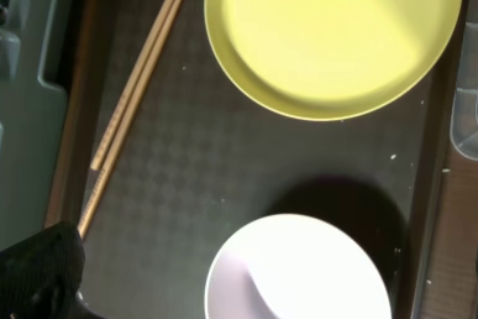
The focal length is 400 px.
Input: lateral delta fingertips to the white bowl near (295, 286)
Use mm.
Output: 15 millimeters right.
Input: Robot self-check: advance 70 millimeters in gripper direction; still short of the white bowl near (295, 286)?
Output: Yep.
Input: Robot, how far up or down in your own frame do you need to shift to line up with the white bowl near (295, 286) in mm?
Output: 165 millimeters down.
